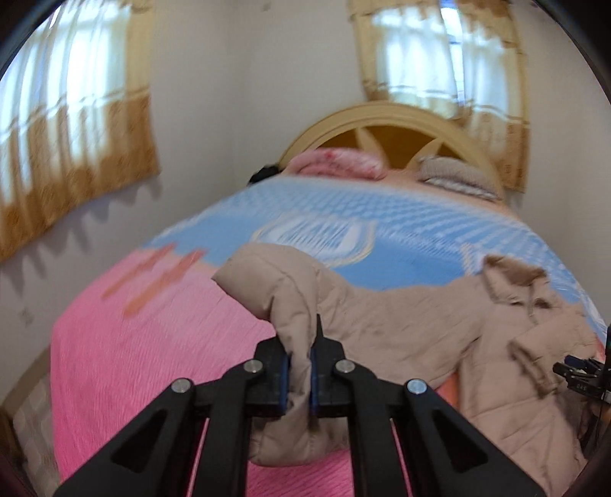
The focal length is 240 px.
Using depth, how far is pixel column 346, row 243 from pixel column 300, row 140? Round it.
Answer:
around 151 cm
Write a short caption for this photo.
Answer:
A gripper lifts the sleeve of a beige garment lying on a pink and blue bed.
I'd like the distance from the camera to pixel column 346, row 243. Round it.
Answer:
around 61 cm
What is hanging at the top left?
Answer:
It is a cream and tan curtain over a window.
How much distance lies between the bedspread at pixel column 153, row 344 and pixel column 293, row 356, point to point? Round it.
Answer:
around 35 cm
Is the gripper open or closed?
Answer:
Mostly closed, pinching fabric
